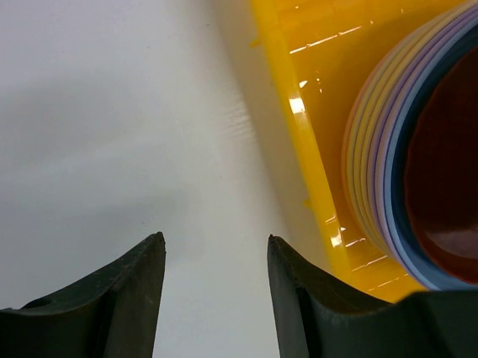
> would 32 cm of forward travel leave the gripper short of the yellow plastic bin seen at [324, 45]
No
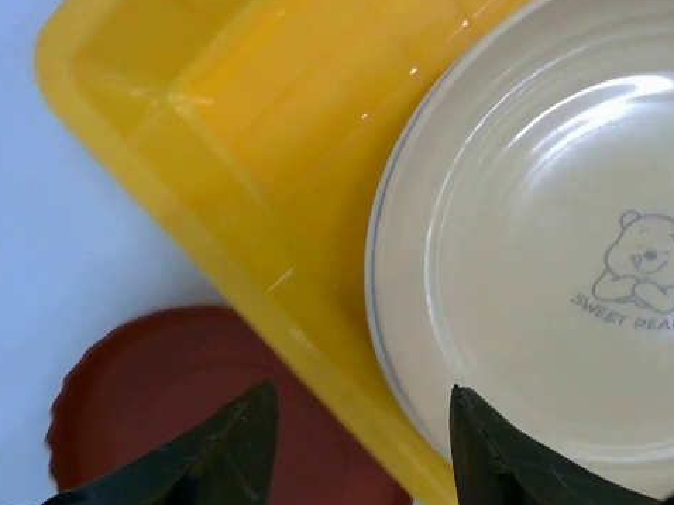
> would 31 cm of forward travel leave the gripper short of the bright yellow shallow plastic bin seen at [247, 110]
No
